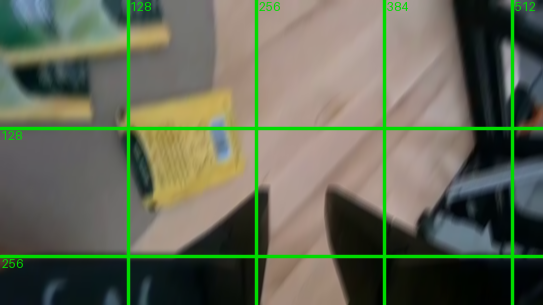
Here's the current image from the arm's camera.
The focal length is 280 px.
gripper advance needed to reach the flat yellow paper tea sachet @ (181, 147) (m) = 0.072
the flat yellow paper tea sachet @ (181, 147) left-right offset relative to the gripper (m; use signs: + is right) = -0.070
